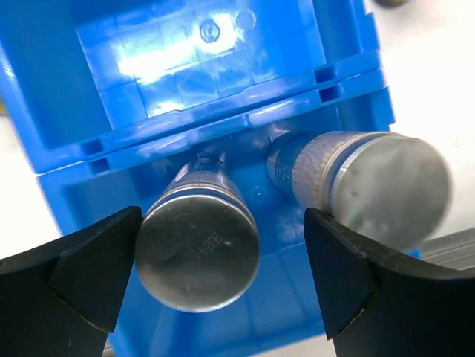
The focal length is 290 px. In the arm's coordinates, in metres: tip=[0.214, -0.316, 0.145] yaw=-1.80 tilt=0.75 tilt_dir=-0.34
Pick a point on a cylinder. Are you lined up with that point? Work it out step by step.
Cylinder: at (197, 248)
Going straight down, the gripper lands at: (221, 214)
Offset right in the image ≈ -0.012 m
Offset up in the image ≈ -0.006 m
Image right, in the arm's axes = (cos(yaw), sin(yaw)) = (cos(-1.80), sin(-1.80)) = (-0.227, -0.974)
Image up, in the arm's axes = (-sin(yaw), cos(yaw)) = (0.974, -0.227)
Move = offset right × image right + offset up × image up = -0.012 × (-0.227, -0.974) + (-0.006) × (0.974, -0.227) = (-0.003, 0.013) m
Target = tip + move = (0.214, -0.316) + (-0.003, 0.013) = (0.211, -0.303) m
Length of the move = √((-0.003)² + 0.013²) = 0.013 m
Lined up (within 0.02 m)? 0.013 < 0.02, so yes
